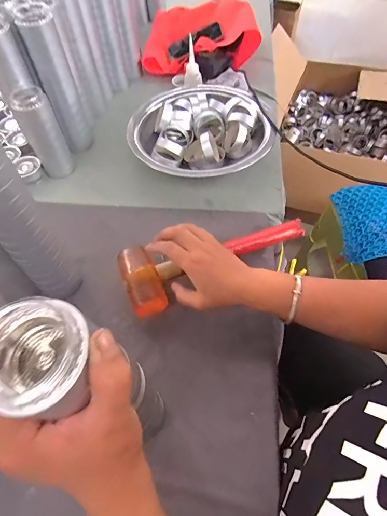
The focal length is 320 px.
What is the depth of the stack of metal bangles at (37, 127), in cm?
63.6
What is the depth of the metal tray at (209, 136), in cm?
68.4
